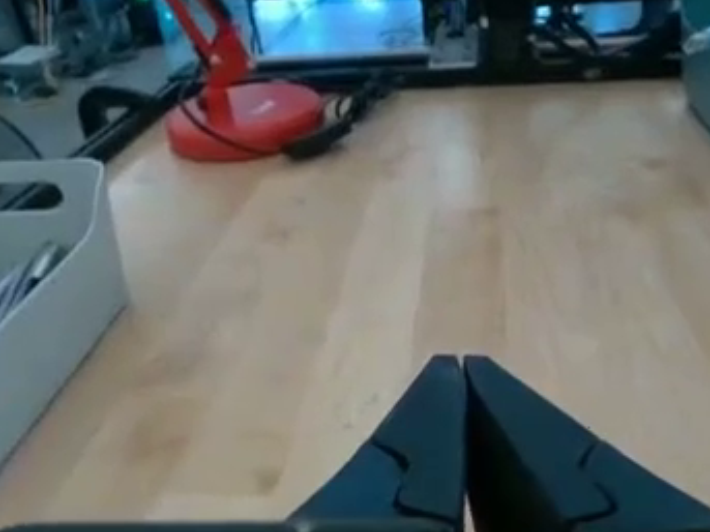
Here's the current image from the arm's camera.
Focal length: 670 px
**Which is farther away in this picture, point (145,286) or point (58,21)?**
Point (58,21).

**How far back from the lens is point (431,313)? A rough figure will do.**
It's about 0.37 m away.

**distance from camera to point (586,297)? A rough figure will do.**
Its depth is about 0.36 m.

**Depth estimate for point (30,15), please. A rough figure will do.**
Point (30,15) sits about 3.93 m away.

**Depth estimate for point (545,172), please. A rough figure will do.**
The camera is 0.50 m from point (545,172).

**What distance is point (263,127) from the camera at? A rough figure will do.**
0.59 m or so.

